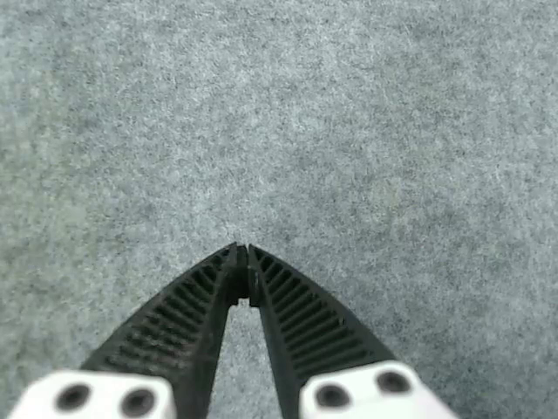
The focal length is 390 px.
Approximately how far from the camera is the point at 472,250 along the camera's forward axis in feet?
0.570

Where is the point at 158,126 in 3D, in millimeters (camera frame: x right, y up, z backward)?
(-51, 34, -175)

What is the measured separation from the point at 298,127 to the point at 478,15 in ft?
0.353

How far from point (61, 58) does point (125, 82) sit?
0.029 m

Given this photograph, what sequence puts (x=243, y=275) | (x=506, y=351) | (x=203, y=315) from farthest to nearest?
(x=506, y=351)
(x=243, y=275)
(x=203, y=315)

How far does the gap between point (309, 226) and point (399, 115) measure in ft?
0.221

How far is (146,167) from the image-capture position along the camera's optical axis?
0.171 meters

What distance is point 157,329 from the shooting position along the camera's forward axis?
0.298ft

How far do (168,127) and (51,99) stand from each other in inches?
1.99

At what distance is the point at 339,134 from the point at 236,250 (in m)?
0.080

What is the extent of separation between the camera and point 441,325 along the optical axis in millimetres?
168

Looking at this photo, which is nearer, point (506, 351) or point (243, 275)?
point (243, 275)

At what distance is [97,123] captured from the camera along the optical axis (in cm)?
17.2

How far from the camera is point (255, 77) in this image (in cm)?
18.3

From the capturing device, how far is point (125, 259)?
163 millimetres

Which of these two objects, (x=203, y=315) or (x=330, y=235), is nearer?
(x=203, y=315)

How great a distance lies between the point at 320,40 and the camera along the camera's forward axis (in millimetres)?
188

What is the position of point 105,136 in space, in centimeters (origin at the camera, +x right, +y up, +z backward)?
(-7.3, 2.9, -17.1)

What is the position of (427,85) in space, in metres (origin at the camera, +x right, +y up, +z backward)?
(0.072, 0.056, -0.187)

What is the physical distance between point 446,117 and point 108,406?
176mm

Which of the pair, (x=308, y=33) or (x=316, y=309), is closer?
(x=316, y=309)

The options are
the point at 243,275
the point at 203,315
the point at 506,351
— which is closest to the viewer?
the point at 203,315

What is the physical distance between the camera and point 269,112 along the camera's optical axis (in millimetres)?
180
